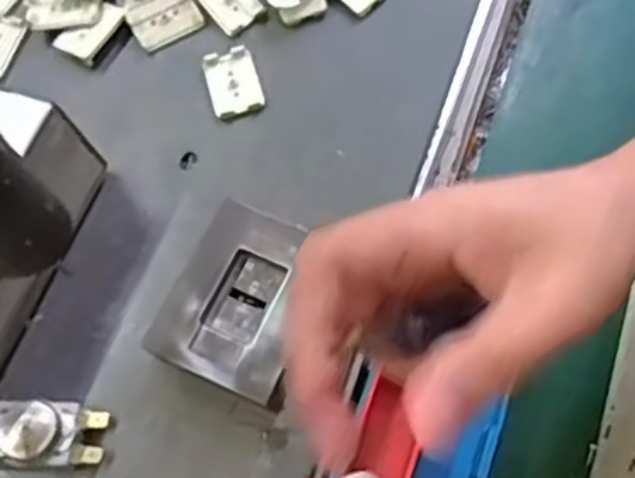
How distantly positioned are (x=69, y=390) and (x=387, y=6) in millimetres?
260

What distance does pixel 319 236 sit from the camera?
249 millimetres

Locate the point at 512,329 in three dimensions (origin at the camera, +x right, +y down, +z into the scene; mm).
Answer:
(57, 26, 239)

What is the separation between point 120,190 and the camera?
0.45 m

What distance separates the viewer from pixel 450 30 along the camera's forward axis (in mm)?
463

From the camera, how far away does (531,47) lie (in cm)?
49.2

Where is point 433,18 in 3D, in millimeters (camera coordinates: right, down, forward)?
(68, -129, 464)

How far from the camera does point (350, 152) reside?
0.44 metres

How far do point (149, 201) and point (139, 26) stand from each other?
10.3 cm

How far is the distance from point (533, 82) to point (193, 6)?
21.0cm

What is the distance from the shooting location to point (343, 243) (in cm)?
24.8

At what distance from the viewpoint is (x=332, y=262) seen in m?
0.25

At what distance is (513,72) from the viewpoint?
49.5 centimetres

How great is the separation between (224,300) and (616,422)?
0.678ft

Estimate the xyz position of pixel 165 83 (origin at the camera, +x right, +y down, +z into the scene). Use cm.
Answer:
(-8.4, -8.8, 46.3)

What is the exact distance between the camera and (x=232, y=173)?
0.45m
